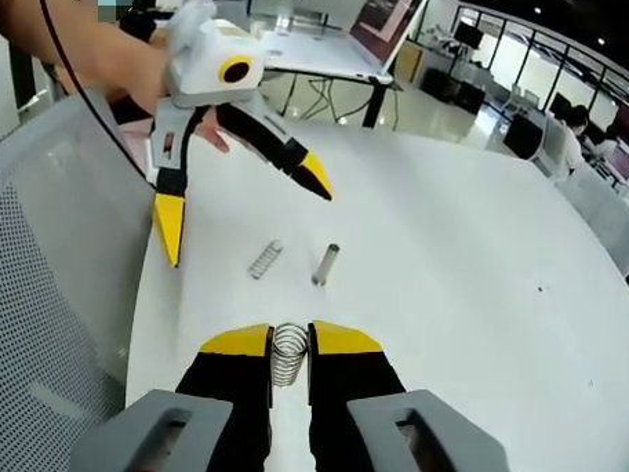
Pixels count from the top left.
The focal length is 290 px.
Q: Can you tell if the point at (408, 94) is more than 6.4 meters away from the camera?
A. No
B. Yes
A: A
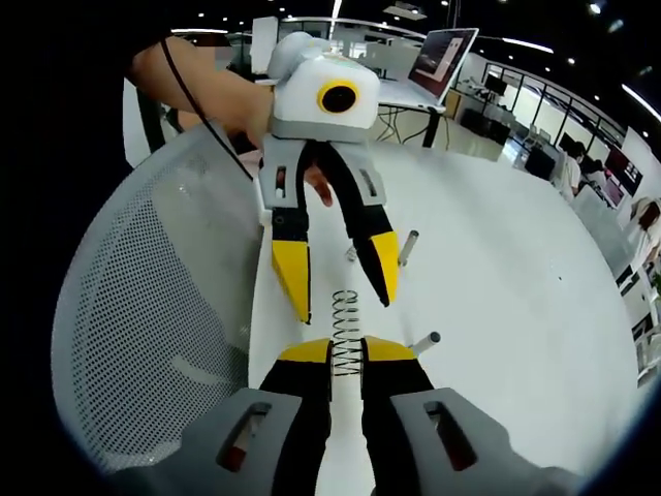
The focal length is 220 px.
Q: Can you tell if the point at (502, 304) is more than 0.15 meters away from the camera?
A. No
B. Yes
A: B
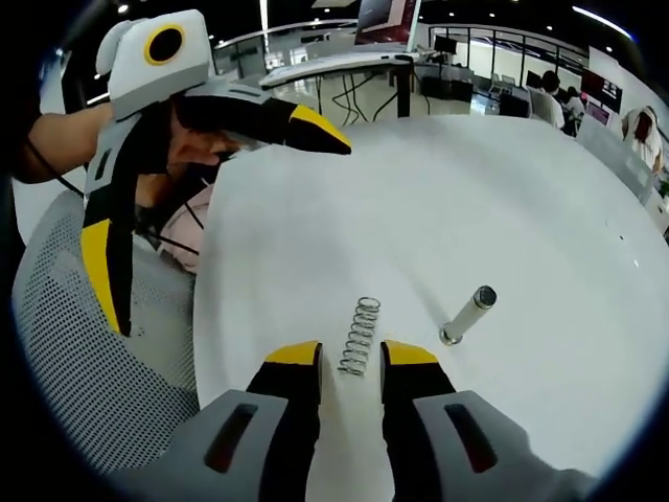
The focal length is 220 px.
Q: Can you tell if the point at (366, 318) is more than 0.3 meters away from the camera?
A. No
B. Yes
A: A
